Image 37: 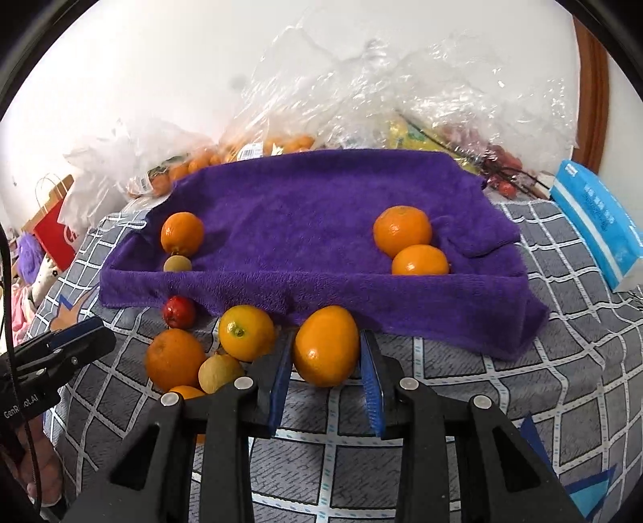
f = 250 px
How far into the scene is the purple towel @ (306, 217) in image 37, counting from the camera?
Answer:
Close to 22.9 cm.
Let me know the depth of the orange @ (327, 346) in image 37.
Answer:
The camera is 10.7 cm from the orange @ (327, 346) in image 37.
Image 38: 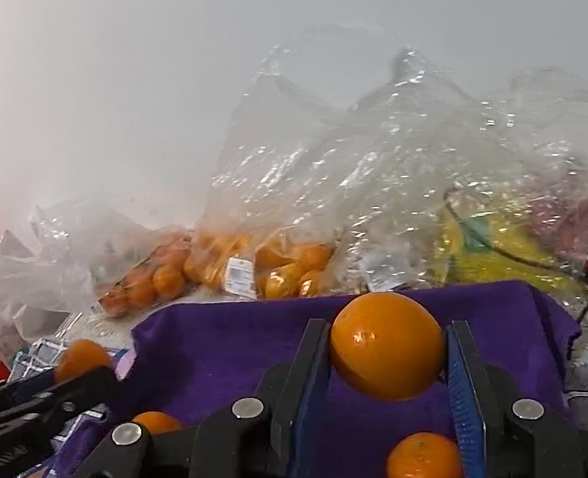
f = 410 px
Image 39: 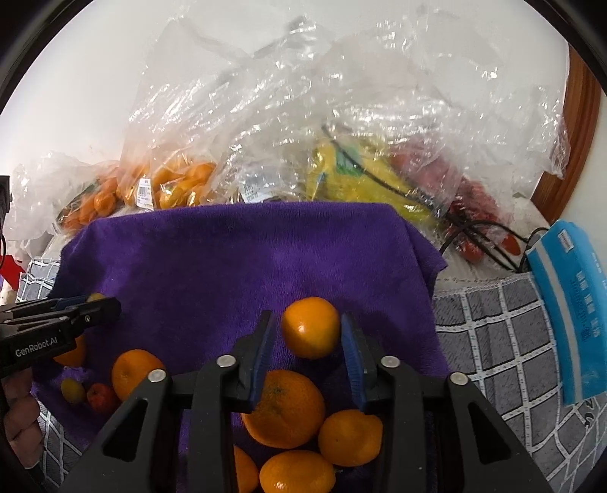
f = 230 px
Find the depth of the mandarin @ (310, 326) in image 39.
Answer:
It's about 10.5 cm away.
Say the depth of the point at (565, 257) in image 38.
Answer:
Depth: 26.2 cm.
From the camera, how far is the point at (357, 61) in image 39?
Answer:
Roughly 13.7 cm from the viewpoint.
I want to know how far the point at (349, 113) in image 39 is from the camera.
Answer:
Depth: 17.2 cm.
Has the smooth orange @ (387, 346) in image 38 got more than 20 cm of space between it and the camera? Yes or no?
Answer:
No
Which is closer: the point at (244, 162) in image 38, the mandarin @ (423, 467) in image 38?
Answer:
It looks like the mandarin @ (423, 467) in image 38 is nearer.
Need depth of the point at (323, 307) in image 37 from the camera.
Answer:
Looks like 13.4 cm.
